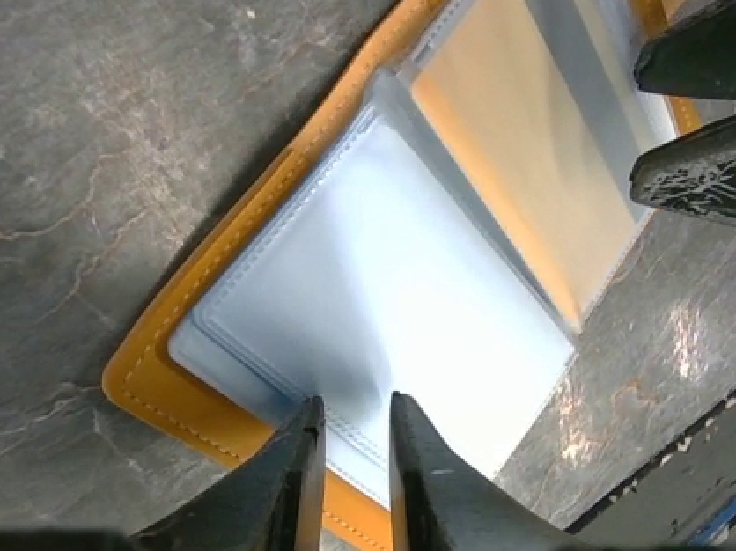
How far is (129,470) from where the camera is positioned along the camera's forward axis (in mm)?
134

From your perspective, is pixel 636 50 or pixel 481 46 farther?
pixel 636 50

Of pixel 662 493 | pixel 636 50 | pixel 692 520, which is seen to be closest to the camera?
pixel 636 50

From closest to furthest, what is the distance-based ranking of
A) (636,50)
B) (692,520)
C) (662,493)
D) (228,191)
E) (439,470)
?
(439,470)
(228,191)
(636,50)
(662,493)
(692,520)

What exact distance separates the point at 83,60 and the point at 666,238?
180 mm

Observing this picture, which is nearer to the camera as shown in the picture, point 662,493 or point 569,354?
point 569,354

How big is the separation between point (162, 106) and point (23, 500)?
7.6cm

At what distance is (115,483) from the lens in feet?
0.437

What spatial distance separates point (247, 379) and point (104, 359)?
2.7 cm

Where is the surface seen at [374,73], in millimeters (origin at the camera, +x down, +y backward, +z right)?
(-40, -140, 1)

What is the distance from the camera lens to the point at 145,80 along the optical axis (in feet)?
0.392

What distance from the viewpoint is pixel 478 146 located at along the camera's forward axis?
15.7 cm

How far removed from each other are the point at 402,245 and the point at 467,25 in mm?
48

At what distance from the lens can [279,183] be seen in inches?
5.27

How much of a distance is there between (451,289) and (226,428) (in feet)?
0.197

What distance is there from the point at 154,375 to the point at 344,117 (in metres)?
0.062

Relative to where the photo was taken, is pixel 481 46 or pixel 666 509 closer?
pixel 481 46

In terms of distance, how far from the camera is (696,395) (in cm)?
26.1

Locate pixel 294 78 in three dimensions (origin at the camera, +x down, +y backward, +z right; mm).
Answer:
(-38, -135, -14)

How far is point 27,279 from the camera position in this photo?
4.56 inches

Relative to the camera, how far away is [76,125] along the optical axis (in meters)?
0.115

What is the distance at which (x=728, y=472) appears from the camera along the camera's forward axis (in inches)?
11.55

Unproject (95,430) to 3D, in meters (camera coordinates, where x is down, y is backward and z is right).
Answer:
(0.029, -0.128, -0.052)
